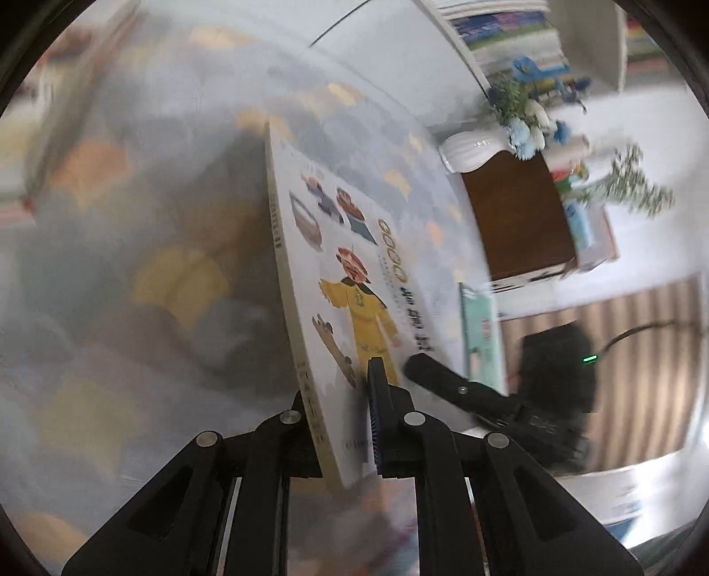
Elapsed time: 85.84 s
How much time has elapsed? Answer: 85.84 seconds
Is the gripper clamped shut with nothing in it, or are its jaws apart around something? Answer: The jaws are apart, with a book between them.
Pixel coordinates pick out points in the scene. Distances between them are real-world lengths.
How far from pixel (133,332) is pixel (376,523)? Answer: About 24.2 centimeters.
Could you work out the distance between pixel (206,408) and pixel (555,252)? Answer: That's roughly 67.6 centimeters.
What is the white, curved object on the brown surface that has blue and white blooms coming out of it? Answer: It is a white vase holding flowers.
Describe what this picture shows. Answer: A wrist-camera view shows a black gripper at a white illustrated book above a pale, patterned fabric surface, with a second black robot gripper, a vase of flowers, shelves of books and a striped curtain-like backdrop behind.
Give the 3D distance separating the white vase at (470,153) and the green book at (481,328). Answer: Roughly 36.6 centimeters in a straight line.
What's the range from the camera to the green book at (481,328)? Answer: 44.3 centimeters.
